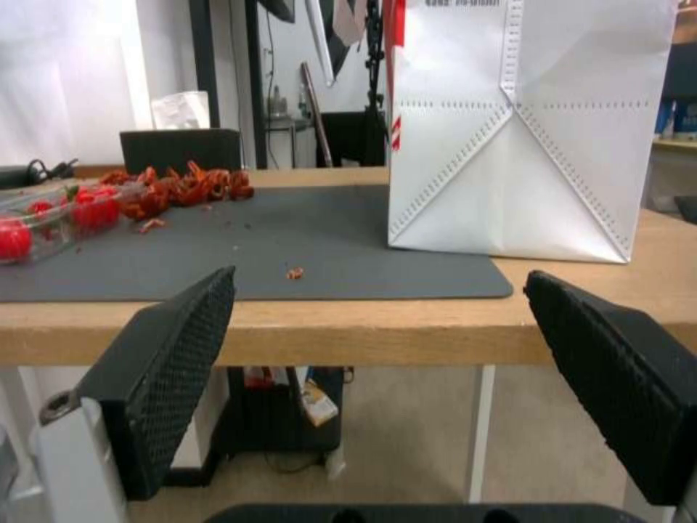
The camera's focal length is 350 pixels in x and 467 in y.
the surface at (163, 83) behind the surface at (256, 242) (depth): 21.1 in
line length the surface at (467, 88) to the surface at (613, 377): 9.5 in
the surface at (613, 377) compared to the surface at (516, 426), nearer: the surface at (613, 377)
